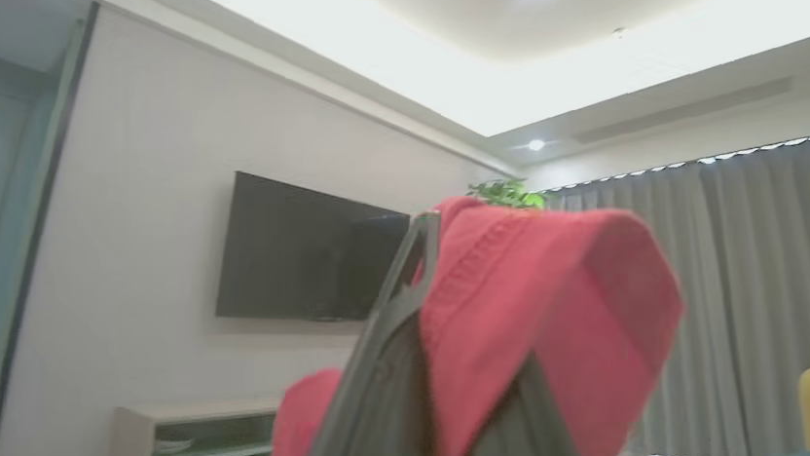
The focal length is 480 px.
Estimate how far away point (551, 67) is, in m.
3.187
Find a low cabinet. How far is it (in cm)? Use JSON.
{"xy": [199, 432], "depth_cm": 190.4}
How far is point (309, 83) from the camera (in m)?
2.917
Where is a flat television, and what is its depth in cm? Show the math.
Position in the image: (309, 247)
Edges: (301, 320), (322, 193)
Size in the image = sqrt((322 - 301)^2 + (320 - 193)^2) = 129 px
True size: about 70.6 cm
Depth = focal length * true size / size in the image = 480 * 70.6 / 129 = 262.7 cm
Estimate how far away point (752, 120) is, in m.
3.396
